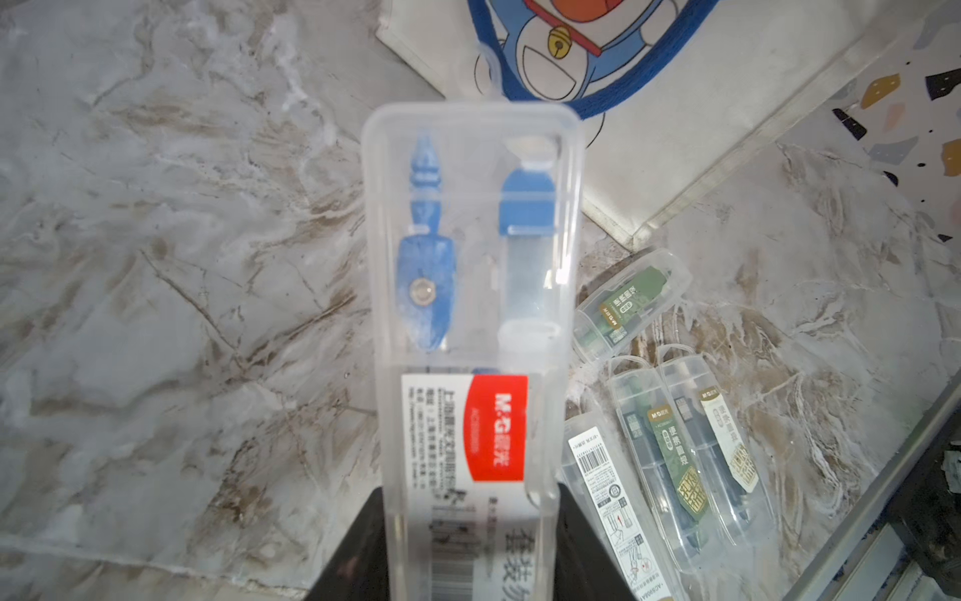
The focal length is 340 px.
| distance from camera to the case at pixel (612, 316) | 0.27 metres |
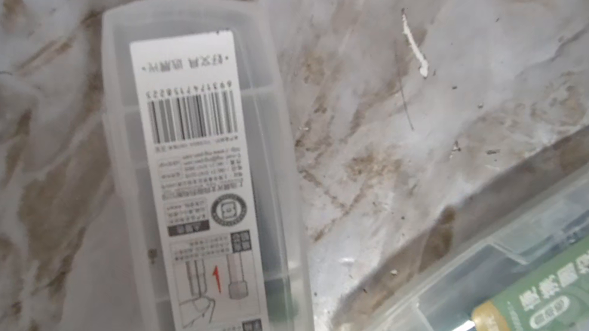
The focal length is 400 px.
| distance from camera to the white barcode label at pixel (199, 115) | 0.11 metres |
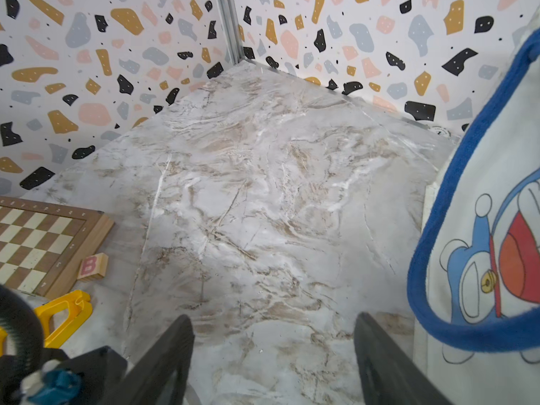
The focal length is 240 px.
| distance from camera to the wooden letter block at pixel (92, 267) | 0.33 metres |
